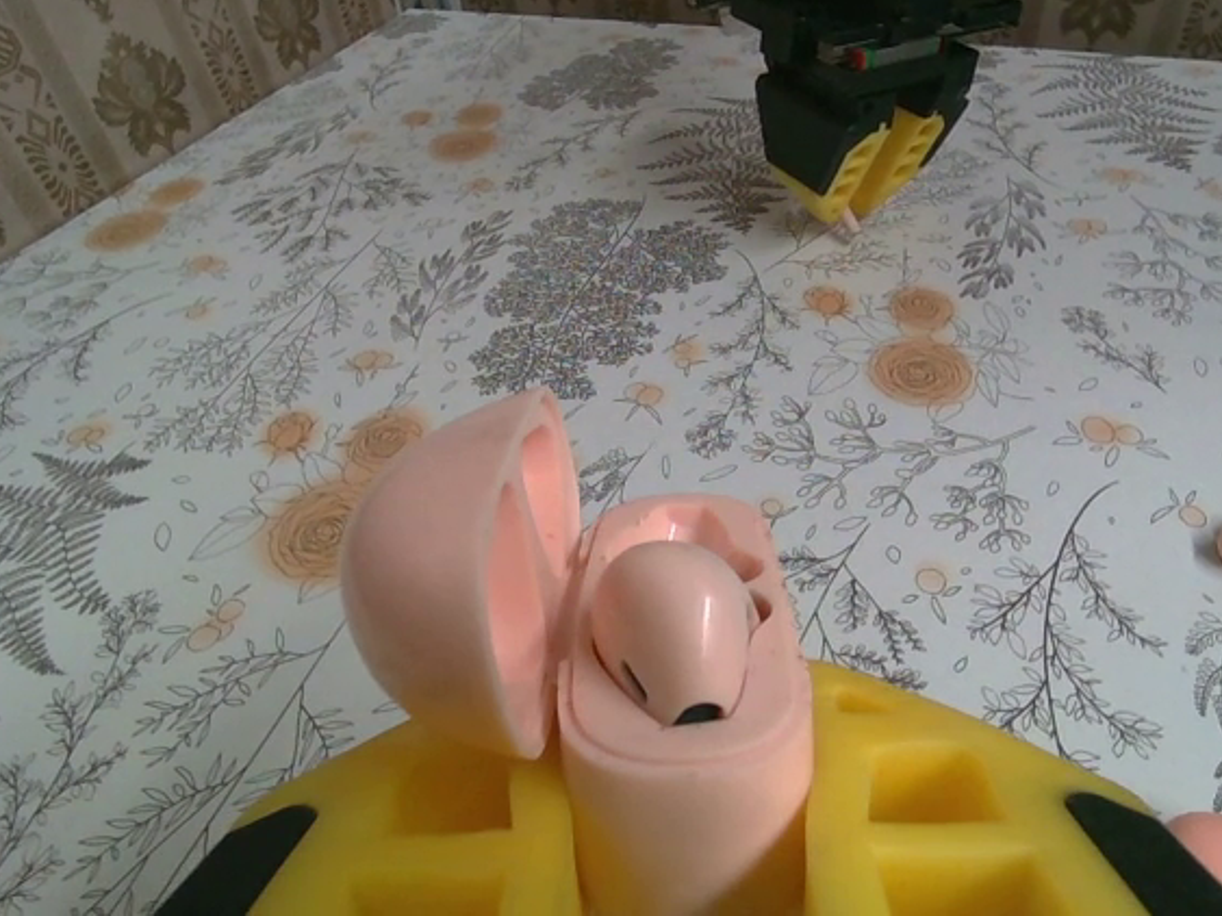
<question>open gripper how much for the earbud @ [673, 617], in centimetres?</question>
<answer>1.3 centimetres</answer>
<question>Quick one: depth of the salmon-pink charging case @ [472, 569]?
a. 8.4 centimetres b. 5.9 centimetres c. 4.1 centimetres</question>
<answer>b</answer>
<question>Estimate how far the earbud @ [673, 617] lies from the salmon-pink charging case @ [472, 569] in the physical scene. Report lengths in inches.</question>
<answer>0.6 inches</answer>
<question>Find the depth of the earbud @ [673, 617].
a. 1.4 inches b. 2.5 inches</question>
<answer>b</answer>
